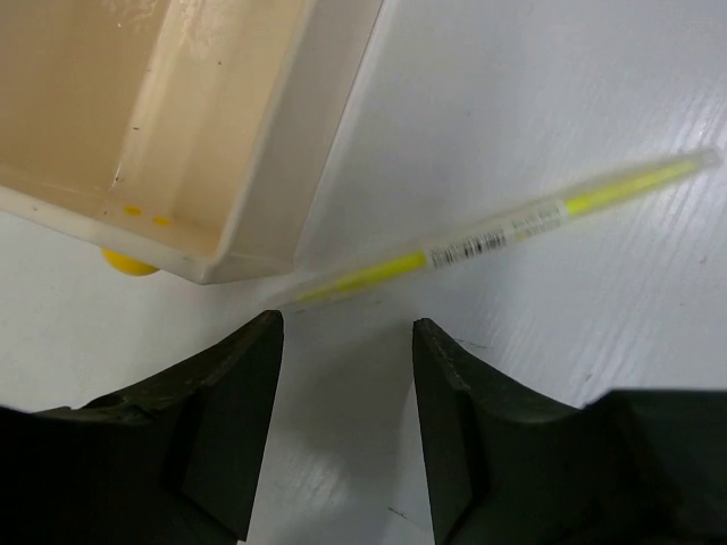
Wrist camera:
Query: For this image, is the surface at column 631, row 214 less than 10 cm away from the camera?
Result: no
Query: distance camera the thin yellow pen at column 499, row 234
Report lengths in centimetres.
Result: 15.3 cm
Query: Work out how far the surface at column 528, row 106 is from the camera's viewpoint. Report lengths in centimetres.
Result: 15.2 cm
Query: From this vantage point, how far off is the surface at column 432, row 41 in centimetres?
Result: 15.3 cm
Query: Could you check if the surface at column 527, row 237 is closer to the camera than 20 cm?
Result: yes
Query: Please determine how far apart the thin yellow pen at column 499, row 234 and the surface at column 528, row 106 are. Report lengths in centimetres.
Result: 4.5 cm
